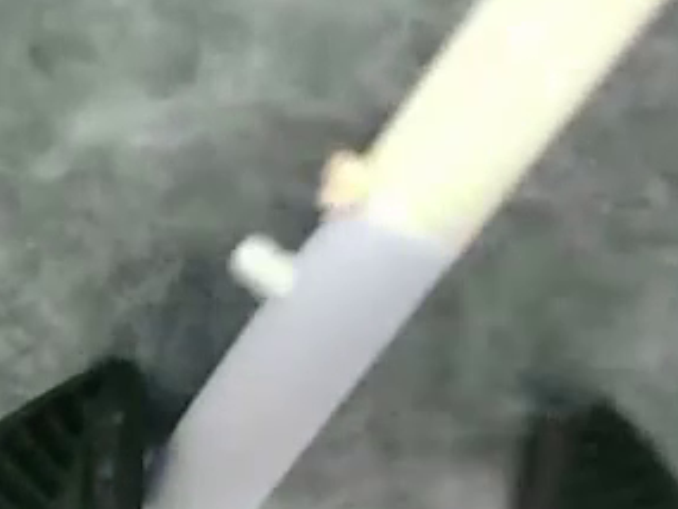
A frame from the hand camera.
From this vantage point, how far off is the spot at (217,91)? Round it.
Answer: 10 cm
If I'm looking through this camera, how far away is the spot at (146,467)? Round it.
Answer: 13 cm
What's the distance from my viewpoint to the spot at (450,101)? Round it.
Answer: 10 cm
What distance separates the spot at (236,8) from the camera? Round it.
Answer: 10 cm
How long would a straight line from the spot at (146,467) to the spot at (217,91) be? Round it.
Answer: 5 cm
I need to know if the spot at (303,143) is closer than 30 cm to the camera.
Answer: yes
